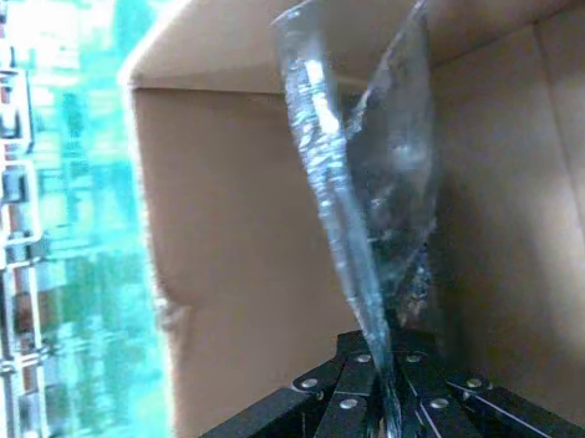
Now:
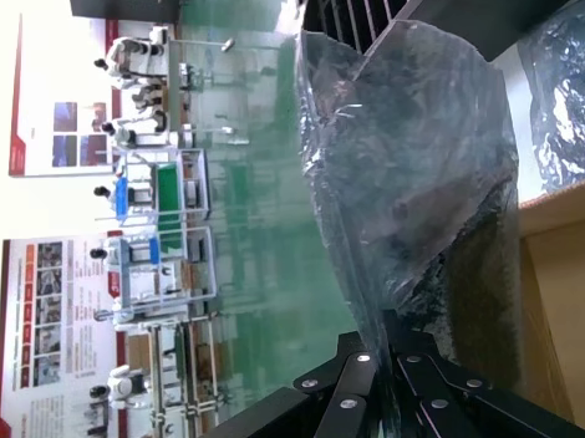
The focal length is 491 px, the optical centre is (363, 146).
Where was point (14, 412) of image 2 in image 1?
out of view
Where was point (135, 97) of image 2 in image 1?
out of view
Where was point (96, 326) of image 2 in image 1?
out of view
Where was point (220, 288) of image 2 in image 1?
[46, 230]
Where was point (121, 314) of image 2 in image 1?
out of view
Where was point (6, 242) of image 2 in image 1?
out of view
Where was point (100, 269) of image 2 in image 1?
out of view
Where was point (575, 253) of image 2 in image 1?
[448, 108]
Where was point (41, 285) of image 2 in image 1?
out of view
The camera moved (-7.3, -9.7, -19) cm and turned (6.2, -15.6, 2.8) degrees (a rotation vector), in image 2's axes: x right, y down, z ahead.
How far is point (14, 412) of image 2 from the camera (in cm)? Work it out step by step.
Same point in image 1: out of view, so can't triangulate
Depth ≈ 585.7 cm
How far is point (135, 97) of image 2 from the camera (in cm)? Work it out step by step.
Same point in image 1: out of view, so can't triangulate
Depth ≈ 468.0 cm
